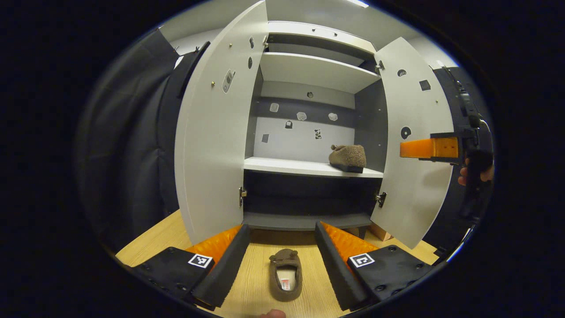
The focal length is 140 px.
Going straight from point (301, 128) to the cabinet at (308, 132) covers 4.7 cm.
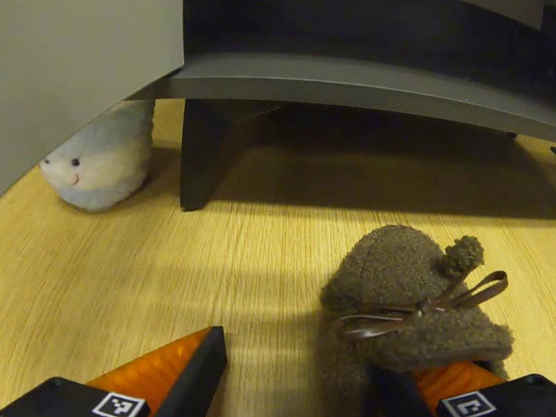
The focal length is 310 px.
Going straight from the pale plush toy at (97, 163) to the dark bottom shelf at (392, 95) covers 22.6 cm.
